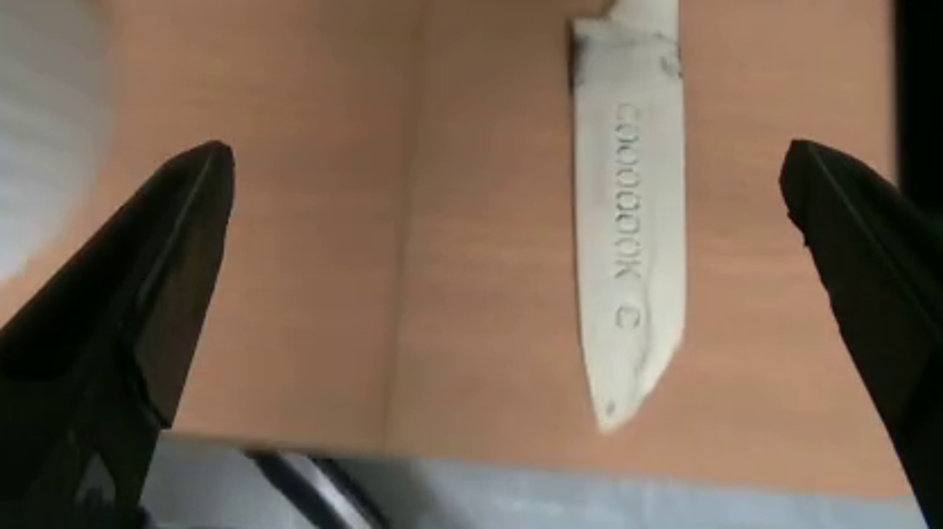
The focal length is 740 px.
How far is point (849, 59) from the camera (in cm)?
32.5
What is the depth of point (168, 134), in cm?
32.3
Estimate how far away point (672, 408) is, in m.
0.296
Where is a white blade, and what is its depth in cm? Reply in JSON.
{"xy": [625, 46], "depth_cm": 31.2}
